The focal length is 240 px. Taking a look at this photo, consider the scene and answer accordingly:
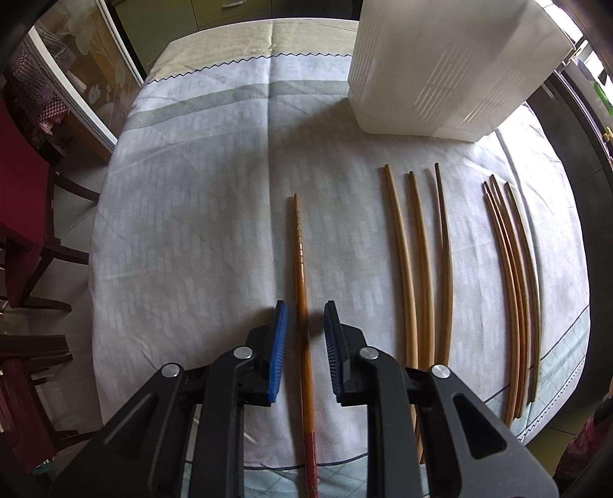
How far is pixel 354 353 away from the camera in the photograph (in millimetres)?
77

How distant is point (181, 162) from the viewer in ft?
0.479

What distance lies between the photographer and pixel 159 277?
129 millimetres

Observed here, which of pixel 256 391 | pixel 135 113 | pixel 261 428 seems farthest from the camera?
pixel 135 113

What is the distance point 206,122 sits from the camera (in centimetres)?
15.5

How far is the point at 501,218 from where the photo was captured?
146 mm

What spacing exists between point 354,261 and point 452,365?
0.103m

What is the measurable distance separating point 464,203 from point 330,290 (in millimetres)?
125

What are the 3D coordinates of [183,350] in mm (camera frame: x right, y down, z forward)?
(-74, 60, 120)

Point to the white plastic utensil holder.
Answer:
(440,69)

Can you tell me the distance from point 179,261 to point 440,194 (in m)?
0.182

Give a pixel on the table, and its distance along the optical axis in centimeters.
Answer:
[191, 211], 13.9 centimeters

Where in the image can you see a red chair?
(19, 172)

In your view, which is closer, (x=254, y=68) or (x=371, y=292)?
(x=371, y=292)

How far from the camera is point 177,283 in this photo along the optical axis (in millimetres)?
129

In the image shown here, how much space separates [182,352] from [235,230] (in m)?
0.082

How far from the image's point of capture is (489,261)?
0.463ft

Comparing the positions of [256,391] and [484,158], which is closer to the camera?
[256,391]

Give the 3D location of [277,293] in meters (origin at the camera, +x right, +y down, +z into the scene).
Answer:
(-0.015, 0.024, 0.131)

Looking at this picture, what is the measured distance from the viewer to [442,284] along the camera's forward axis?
0.136m
